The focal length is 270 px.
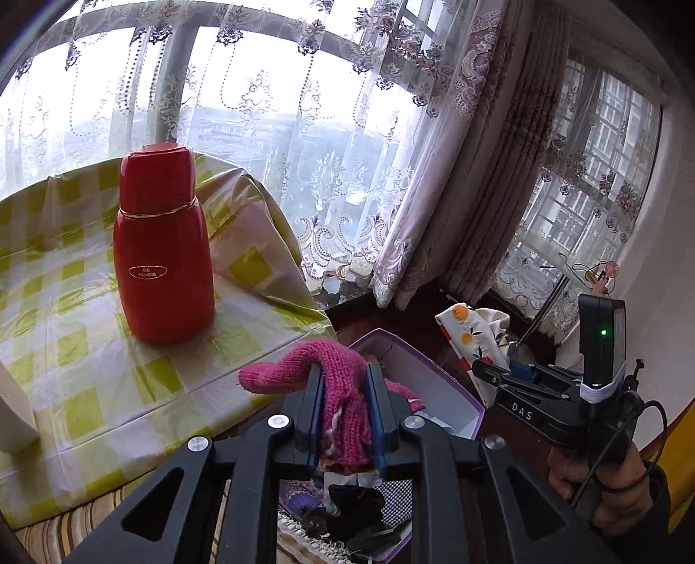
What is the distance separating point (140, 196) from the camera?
0.626ft

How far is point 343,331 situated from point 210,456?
1252mm

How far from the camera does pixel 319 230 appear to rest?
1.000 metres

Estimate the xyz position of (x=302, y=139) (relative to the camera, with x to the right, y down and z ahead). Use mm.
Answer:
(-126, -508, 736)

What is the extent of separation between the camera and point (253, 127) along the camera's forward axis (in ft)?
2.074

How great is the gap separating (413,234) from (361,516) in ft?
3.498

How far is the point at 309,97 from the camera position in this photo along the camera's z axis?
0.641m

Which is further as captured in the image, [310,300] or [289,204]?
[289,204]

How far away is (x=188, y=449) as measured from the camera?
0.197 ft

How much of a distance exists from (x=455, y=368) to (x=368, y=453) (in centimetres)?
139.3

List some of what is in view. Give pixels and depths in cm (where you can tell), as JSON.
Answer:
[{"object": "red flask", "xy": [163, 247], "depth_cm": 22.3}, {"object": "desk", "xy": [87, 369]}]

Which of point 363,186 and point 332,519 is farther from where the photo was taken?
point 363,186

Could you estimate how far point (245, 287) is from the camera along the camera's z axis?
1.314ft

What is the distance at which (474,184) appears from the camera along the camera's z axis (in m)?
1.281

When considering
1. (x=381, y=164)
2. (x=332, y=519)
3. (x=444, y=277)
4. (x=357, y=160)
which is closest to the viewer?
(x=332, y=519)

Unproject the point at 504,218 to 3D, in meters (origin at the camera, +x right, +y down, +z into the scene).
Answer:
(0.944, -0.469, 1.302)

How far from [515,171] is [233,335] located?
1576mm

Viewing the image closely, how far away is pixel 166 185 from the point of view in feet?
0.663
